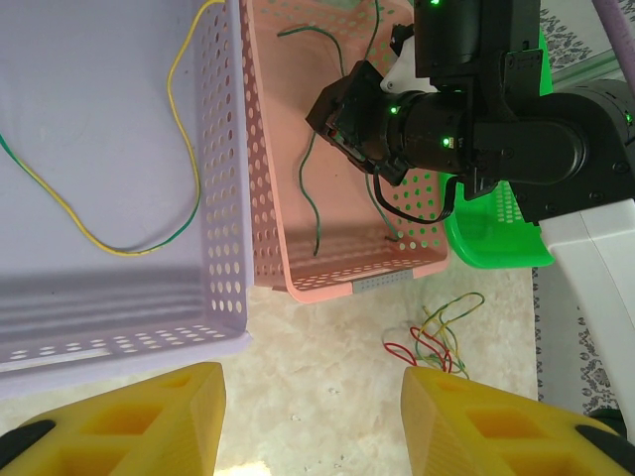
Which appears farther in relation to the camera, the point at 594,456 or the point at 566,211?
the point at 566,211

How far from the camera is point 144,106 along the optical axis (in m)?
0.33

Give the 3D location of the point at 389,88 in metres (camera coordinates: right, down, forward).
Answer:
(0.063, -0.122, 0.310)

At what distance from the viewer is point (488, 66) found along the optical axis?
0.22 meters

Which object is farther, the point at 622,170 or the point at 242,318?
the point at 242,318

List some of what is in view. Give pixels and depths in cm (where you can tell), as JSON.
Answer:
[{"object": "yellow-green cable", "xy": [184, 129]}, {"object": "lilac basket", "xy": [223, 198], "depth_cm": 31.3}]

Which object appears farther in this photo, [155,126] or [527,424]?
[155,126]

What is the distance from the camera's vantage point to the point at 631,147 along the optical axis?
186 millimetres

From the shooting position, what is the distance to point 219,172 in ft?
1.04

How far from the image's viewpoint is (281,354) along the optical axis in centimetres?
38.5

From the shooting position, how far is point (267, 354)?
1.236 feet

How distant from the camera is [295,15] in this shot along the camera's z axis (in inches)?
15.72

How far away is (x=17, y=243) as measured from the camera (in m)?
0.27

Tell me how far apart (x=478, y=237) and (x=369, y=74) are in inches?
14.40

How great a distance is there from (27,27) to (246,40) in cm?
16.1

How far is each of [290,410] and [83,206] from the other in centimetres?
26.3

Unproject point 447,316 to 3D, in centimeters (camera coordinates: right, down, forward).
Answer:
(18.9, 10.4, 53.8)

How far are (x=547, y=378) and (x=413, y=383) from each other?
0.78 metres
